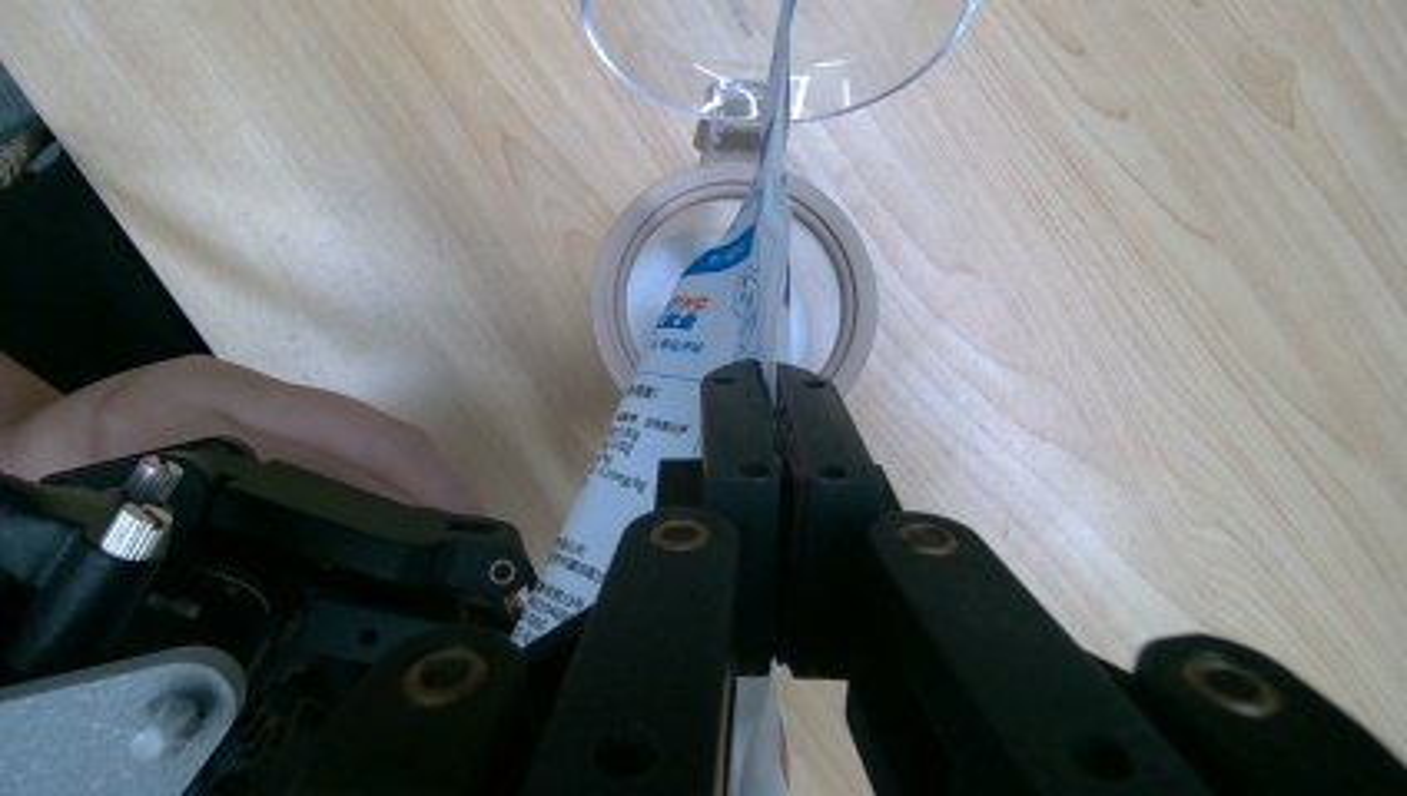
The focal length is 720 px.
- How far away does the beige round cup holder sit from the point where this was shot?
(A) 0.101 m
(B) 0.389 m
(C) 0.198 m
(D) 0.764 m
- (C) 0.198 m
